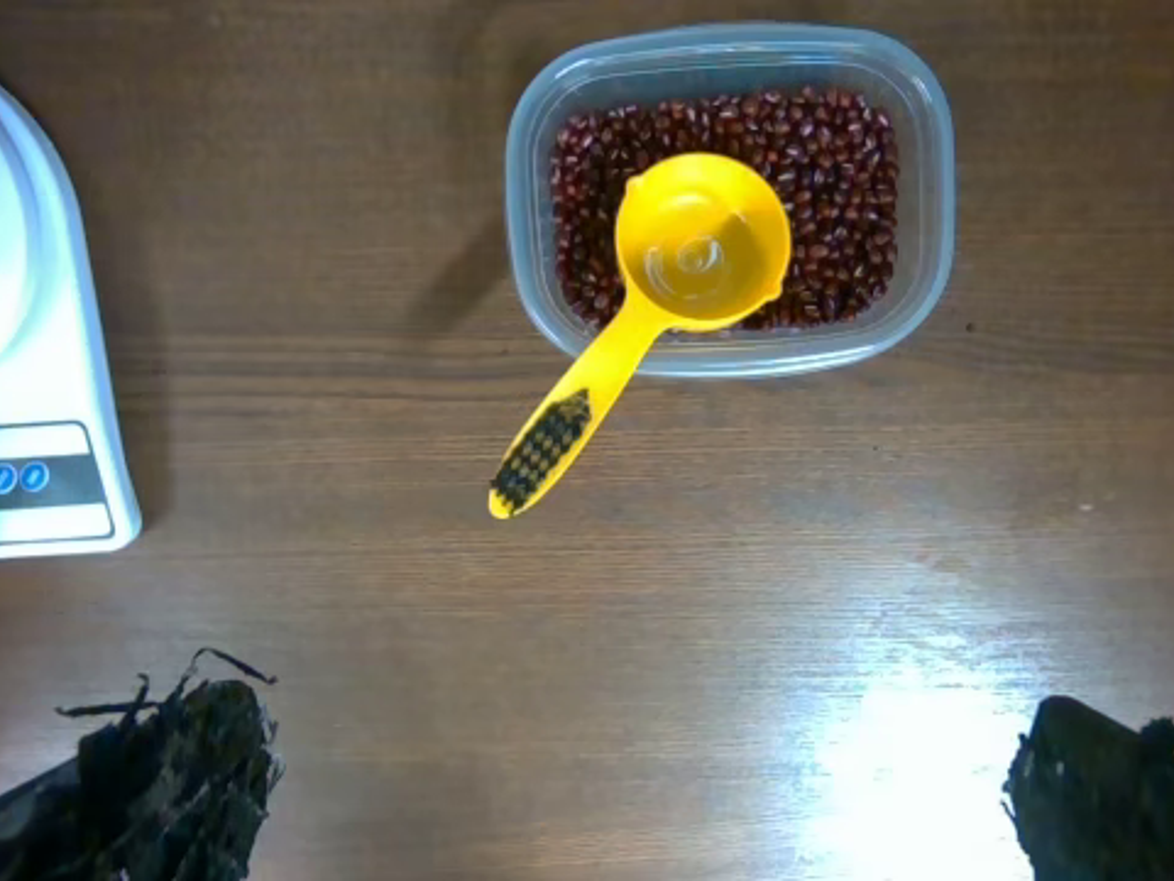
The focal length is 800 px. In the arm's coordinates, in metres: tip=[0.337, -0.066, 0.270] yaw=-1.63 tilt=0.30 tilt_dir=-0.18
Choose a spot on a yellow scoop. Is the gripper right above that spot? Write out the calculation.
Yellow scoop: pixel (703, 219)
Where the gripper would land: (634, 436)
Gap right in the image: about 0.025 m
Gap up in the image: about 0.090 m
Image right, in the arm's axes = (cos(yaw), sin(yaw)) = (cos(-1.63), sin(-1.63)) = (-0.059, -0.998)
Image up, in the arm's axes = (-sin(yaw), cos(yaw)) = (0.998, -0.059)
Move = gap right * image right + gap up * image up = 0.025 * (-0.059, -0.998) + 0.090 * (0.998, -0.059) = (0.088, -0.030) m
Goal = tip + move = (0.337, -0.066) + (0.088, -0.030) = (0.425, -0.096) m
Length of the move = sqrt(0.088^2 + (-0.030)^2) = 0.093 m
Lined up (within 0.02 m)? 0.093 >= 0.02, so no
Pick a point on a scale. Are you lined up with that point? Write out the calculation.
Scale: pixel (3, 480)
Where the gripper would land: (634, 436)
Gap right in the image: about -0.281 m
Gap up in the image: about -0.018 m
Image right, in the arm's axes = (cos(yaw), sin(yaw)) = (cos(-1.63), sin(-1.63)) = (-0.059, -0.998)
Image up, in the arm's axes = (-sin(yaw), cos(yaw)) = (0.998, -0.059)
Move = gap right * image right + gap up * image up = -0.281 * (-0.059, -0.998) + (-0.018) * (0.998, -0.059) = (-0.001, 0.282) m
Goal = tip + move = (0.337, -0.066) + (-0.001, 0.282) = (0.336, 0.216) m
Length of the move = sqrt((-0.001)^2 + 0.282^2) = 0.282 m
Lined up (within 0.02 m)? 0.282 >= 0.02, so no
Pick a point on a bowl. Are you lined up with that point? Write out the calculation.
Bowl: pixel (688, 62)
Where the gripper would land: (634, 436)
Gap right in the image: about 0.019 m
Gap up in the image: about 0.142 m
Image right, in the arm's axes = (cos(yaw), sin(yaw)) = (cos(-1.63), sin(-1.63)) = (-0.059, -0.998)
Image up, in the arm's axes = (-sin(yaw), cos(yaw)) = (0.998, -0.059)
Move = gap right * image right + gap up * image up = 0.019 * (-0.059, -0.998) + 0.142 * (0.998, -0.059) = (0.141, -0.027) m
Goal = tip + move = (0.337, -0.066) + (0.141, -0.027) = (0.478, -0.093) m
Length of the move = sqrt(0.141^2 + (-0.027)^2) = 0.144 m
Lined up (within 0.02 m)? 0.144 >= 0.02, so no
